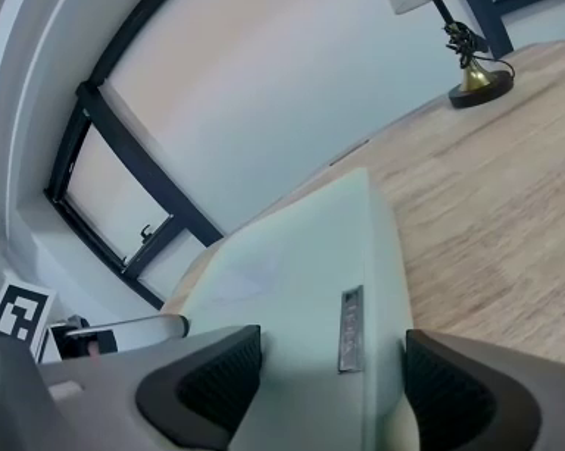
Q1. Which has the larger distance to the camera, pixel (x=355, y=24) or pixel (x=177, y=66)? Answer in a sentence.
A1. Between pixel (x=177, y=66) and pixel (x=355, y=24), the one that lies farther from the camera is pixel (x=177, y=66).

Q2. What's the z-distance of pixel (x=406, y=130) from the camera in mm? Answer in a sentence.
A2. By my estimate, pixel (x=406, y=130) is 386 mm from the camera.

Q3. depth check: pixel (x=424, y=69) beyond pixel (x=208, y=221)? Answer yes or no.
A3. No

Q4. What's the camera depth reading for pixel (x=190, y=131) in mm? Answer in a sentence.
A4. The estimated depth of pixel (x=190, y=131) from the camera is 987 mm.

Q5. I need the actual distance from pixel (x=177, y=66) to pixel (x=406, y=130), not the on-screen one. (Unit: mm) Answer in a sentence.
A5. The straight-line distance between pixel (x=177, y=66) and pixel (x=406, y=130) is 989 mm.

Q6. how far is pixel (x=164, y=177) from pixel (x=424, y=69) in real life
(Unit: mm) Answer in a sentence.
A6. A straight line from pixel (x=424, y=69) to pixel (x=164, y=177) would be 1286 mm long.

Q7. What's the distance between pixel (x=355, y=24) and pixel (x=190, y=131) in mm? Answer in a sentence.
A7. Between pixel (x=355, y=24) and pixel (x=190, y=131), the distance is 828 mm.

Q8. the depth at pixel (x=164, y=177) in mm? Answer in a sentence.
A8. Looking through the camera, pixel (x=164, y=177) is about 1104 mm away.

